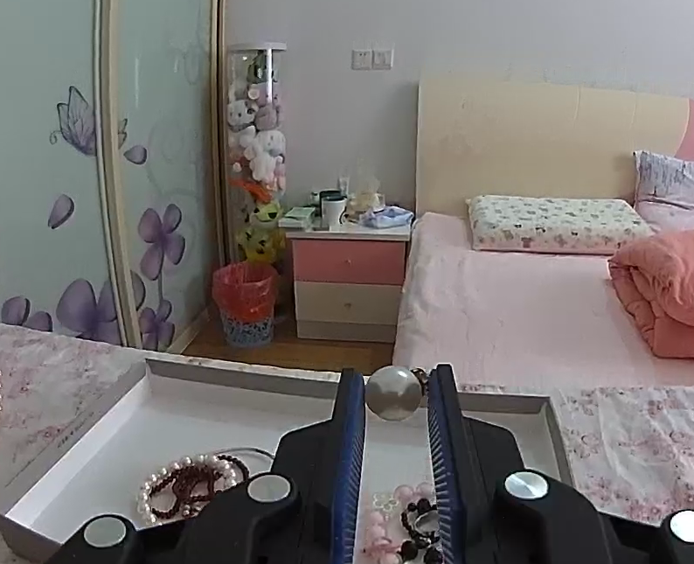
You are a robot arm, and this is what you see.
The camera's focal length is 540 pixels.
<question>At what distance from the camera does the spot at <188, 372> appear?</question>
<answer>42.5 cm</answer>
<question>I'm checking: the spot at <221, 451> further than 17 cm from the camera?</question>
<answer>Yes</answer>
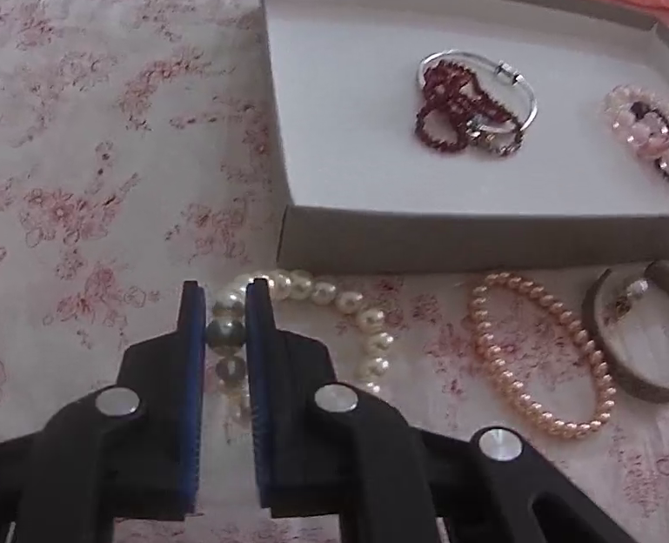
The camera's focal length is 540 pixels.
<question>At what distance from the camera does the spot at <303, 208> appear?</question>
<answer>16.0 cm</answer>
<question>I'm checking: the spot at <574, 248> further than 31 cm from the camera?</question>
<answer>No</answer>
